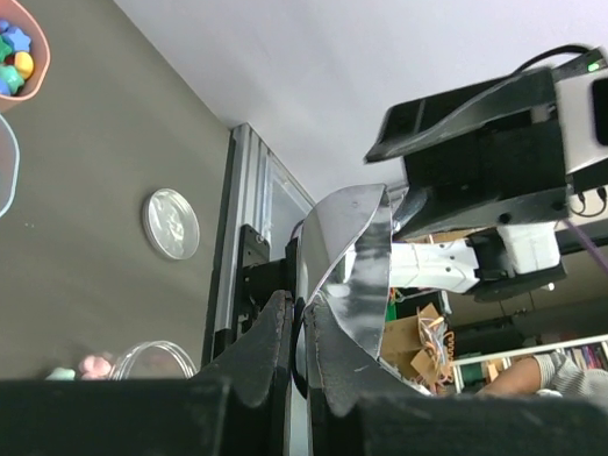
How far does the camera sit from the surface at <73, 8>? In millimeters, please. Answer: 503 mm
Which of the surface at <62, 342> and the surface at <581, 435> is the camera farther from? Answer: the surface at <62, 342>
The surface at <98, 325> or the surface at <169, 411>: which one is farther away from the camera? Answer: the surface at <98, 325>
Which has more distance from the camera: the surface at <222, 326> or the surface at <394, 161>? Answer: the surface at <394, 161>
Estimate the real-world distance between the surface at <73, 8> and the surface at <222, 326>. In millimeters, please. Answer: 411 mm
